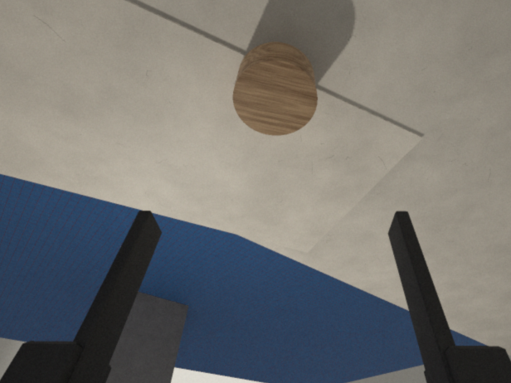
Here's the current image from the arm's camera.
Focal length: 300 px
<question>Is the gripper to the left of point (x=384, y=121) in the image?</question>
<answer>Yes.</answer>
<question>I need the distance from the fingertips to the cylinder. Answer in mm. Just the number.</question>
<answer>98</answer>
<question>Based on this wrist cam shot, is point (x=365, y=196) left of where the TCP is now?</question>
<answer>No.</answer>
